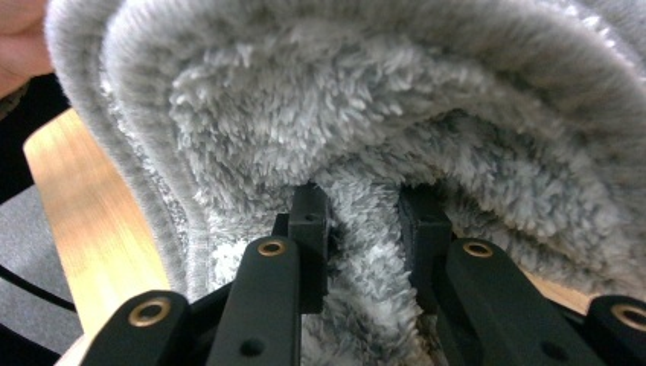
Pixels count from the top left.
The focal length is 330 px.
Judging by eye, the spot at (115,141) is 96 mm from the camera.
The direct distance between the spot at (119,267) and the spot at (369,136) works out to 235 mm.
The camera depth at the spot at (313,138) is 82 mm.
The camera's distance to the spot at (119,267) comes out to 238 mm.
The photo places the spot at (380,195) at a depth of 88 mm.
